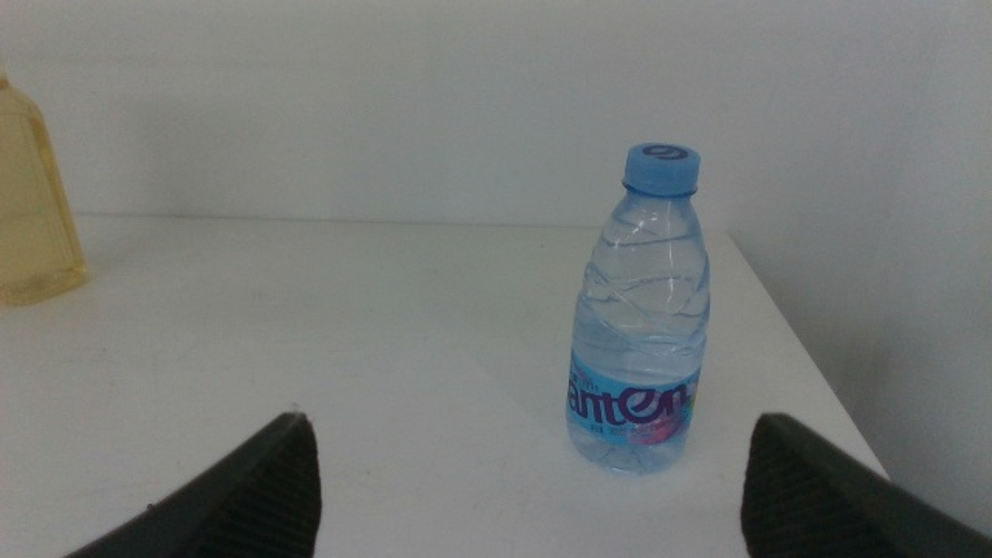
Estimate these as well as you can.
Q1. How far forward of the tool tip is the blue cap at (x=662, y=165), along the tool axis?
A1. approximately 0.200 m

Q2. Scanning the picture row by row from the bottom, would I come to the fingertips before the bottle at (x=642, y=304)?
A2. yes

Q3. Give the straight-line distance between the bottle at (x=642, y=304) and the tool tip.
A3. approximately 0.216 m

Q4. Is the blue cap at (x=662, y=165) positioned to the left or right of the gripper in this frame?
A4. right

